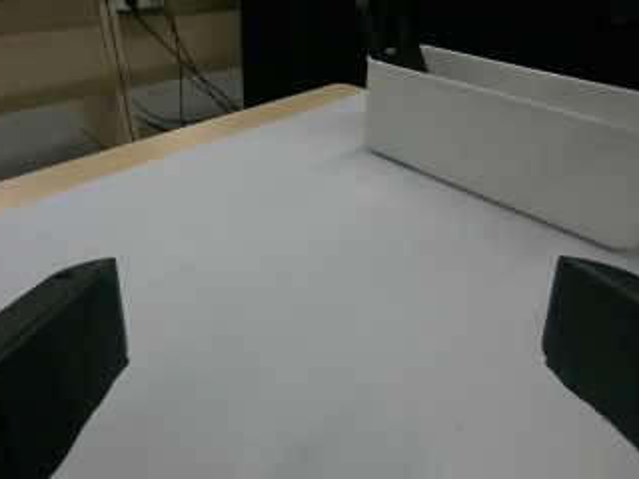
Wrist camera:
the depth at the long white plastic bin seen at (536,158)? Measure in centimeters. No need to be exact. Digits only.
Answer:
35
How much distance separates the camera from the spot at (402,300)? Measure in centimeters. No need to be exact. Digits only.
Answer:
29
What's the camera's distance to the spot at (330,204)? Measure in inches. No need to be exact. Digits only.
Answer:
15
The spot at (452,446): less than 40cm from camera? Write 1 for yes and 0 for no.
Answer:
1
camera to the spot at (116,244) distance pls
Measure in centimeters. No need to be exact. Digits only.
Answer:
31
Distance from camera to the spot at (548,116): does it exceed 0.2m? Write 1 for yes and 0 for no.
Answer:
1
